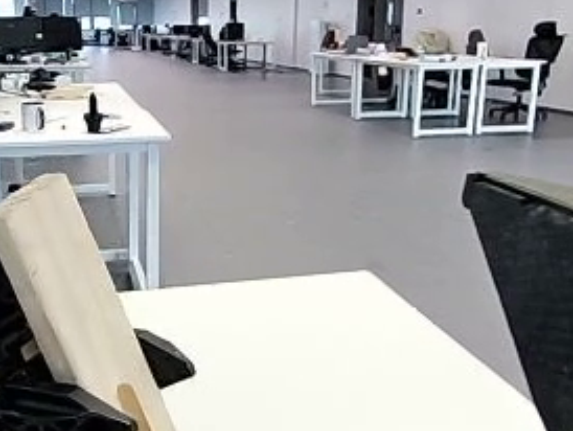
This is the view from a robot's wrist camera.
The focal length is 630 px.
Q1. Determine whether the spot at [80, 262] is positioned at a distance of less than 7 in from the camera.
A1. No

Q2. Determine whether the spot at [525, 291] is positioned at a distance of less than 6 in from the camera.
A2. Yes

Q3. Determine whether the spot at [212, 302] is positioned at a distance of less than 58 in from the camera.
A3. Yes

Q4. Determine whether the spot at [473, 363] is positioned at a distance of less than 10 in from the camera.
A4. No

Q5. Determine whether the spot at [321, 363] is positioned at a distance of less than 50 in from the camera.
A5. Yes

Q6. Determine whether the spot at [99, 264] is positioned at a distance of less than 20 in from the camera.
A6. Yes

